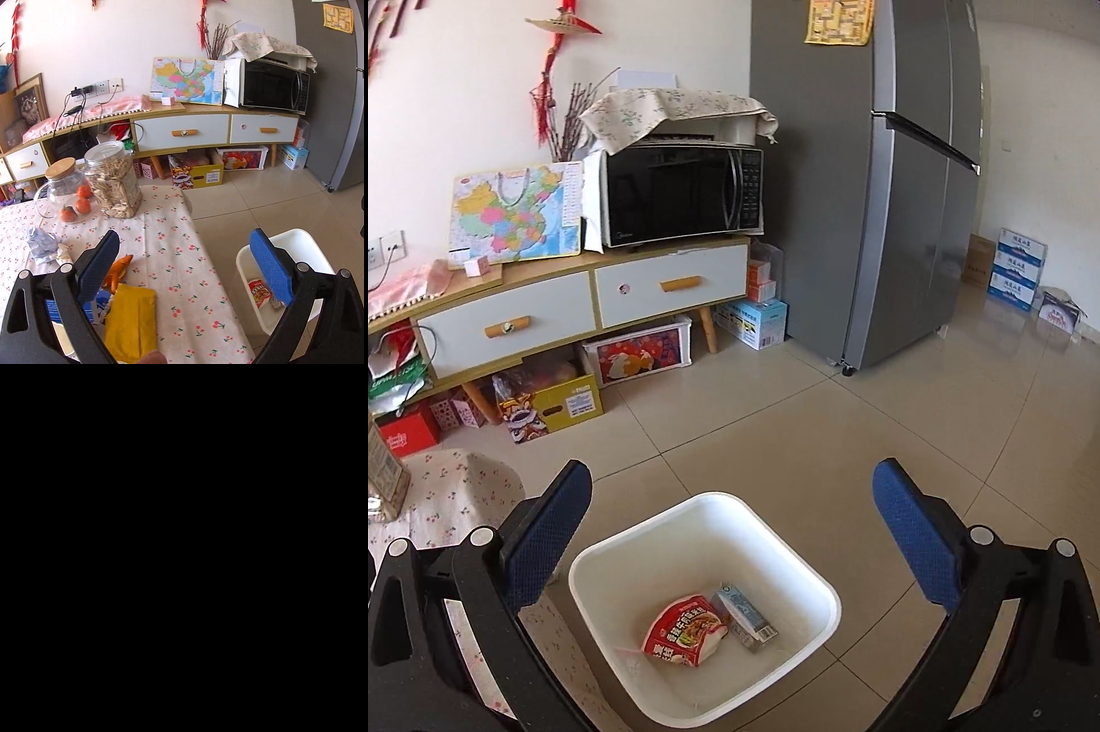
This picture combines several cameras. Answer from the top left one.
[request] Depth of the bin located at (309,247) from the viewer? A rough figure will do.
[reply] 33 centimetres
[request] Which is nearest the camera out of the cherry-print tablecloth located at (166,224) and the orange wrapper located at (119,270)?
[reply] The orange wrapper
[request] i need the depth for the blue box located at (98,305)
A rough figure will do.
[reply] 19 centimetres
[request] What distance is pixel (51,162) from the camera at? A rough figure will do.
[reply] 78 centimetres
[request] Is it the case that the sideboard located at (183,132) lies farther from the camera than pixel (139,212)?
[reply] Yes
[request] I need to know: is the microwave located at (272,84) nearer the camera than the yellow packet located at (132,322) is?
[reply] No
